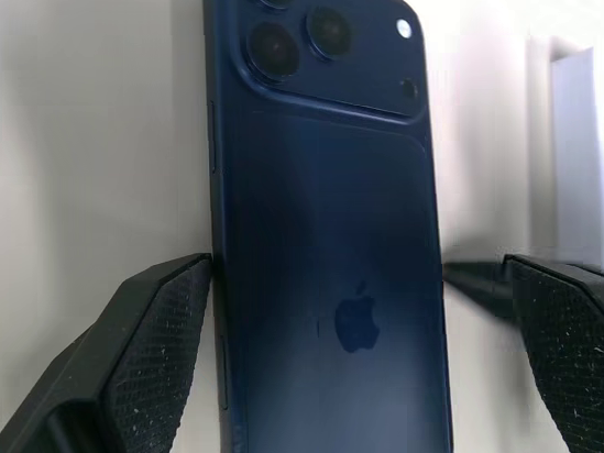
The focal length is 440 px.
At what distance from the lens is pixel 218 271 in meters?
0.097

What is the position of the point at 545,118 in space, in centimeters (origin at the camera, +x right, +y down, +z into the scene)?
(12.0, -5.4, 20.7)

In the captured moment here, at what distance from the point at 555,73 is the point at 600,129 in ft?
0.120

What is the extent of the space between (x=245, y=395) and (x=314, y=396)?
19 mm

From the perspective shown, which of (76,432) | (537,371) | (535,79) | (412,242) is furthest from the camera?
(535,79)

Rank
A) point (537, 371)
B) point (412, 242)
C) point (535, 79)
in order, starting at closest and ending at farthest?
point (537, 371) < point (412, 242) < point (535, 79)

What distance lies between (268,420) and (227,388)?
1.2cm

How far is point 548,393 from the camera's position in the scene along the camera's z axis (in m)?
0.081

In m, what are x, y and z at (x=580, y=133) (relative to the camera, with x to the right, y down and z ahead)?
(0.137, -0.046, 0.205)

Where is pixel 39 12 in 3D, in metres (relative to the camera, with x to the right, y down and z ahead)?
(-0.054, -0.044, 0.091)

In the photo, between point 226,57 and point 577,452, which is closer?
point 577,452

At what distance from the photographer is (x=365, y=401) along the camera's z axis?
0.112m

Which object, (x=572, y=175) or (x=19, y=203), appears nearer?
(x=19, y=203)

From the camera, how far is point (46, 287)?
0.088 metres

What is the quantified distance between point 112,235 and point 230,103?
0.129ft

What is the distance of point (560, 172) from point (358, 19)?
0.485 feet

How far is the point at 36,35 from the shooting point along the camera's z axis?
0.296ft

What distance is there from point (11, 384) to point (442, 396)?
0.361 ft

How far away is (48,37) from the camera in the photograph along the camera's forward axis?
0.091 m

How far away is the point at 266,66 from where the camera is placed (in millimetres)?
103

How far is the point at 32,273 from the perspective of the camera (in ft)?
0.285

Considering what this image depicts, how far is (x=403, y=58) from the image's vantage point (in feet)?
0.423
